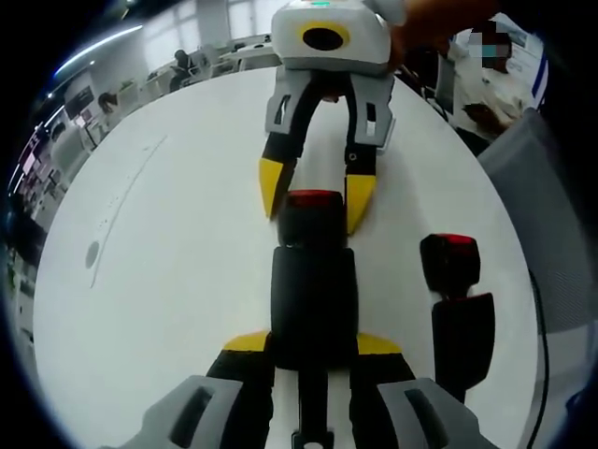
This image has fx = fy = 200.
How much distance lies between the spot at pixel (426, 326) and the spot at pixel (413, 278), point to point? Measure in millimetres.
41 mm.
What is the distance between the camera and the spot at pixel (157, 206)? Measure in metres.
0.173 m.
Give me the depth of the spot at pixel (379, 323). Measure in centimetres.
12.5 cm.
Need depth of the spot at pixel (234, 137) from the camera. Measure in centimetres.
22.8 cm.
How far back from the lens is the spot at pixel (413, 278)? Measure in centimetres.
14.1 cm.
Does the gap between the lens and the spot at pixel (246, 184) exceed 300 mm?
No.
